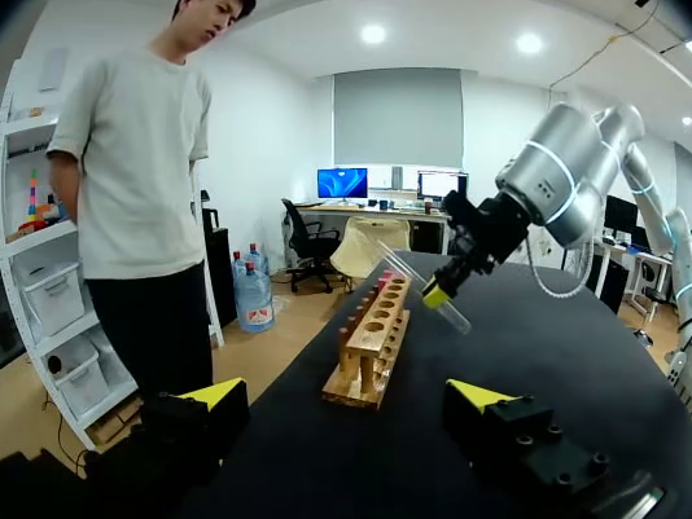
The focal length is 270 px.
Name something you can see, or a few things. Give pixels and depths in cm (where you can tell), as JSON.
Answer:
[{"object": "rack", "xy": [373, 338], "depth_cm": 27.2}, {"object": "tube", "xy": [455, 316]}]

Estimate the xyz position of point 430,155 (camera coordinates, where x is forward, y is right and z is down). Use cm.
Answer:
(271.9, 91.2, -113.8)

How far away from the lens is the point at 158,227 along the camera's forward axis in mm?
401

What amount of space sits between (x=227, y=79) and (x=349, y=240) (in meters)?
1.767

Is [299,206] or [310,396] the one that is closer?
[310,396]

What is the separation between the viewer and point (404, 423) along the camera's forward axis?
0.247 m

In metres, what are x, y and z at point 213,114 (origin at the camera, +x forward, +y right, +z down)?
(1.788, -1.053, -1.194)

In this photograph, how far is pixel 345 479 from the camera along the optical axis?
7.15 inches

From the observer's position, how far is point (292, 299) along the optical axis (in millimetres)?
2314

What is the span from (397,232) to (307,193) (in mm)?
1540

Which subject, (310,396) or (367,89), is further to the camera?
(367,89)

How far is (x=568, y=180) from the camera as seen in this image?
0.832 feet

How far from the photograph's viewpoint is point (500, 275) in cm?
73.8

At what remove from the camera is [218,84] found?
5.693 feet

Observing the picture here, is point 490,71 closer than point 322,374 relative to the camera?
No

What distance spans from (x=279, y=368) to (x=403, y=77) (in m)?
3.067

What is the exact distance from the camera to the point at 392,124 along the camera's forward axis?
275.6 cm

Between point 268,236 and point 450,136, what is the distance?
7.182ft
